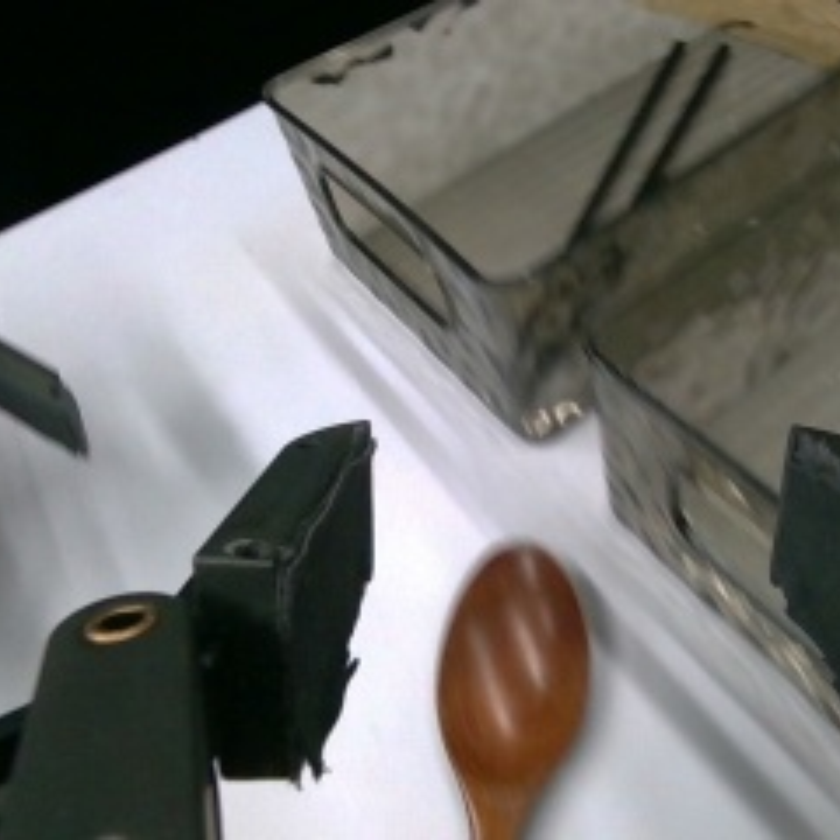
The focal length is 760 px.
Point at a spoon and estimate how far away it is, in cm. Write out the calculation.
Pixel: (512, 663)
Edges: (439, 691), (586, 691)
Size in the image = 586 − 439 = 147 px
Real size ≈ 3.9 cm
Depth = focal length × real size ÷ size in the image = 760 × 3.9 ÷ 147 = 20.2 cm
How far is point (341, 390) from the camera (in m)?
0.29
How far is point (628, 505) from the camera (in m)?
0.22
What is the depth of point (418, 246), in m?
0.23
